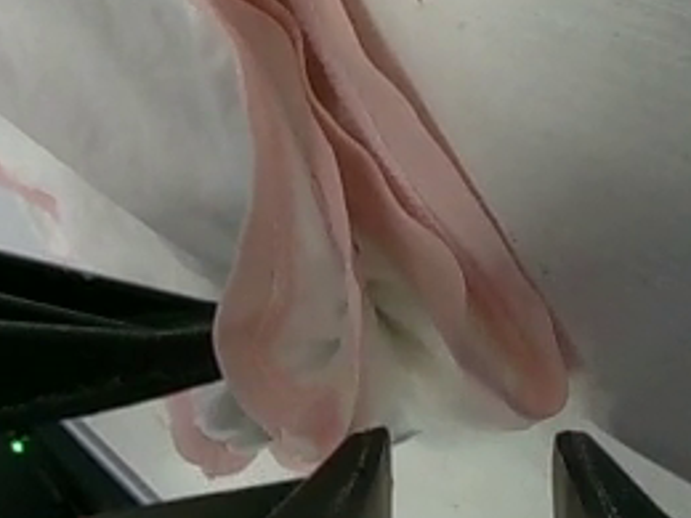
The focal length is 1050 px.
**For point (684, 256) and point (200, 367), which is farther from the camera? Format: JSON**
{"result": "point (200, 367)"}

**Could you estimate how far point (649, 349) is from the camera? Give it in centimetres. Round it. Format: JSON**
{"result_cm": 13}

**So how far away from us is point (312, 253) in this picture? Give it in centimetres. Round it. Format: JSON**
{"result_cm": 15}

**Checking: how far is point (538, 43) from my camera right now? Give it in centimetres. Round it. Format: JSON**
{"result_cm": 12}

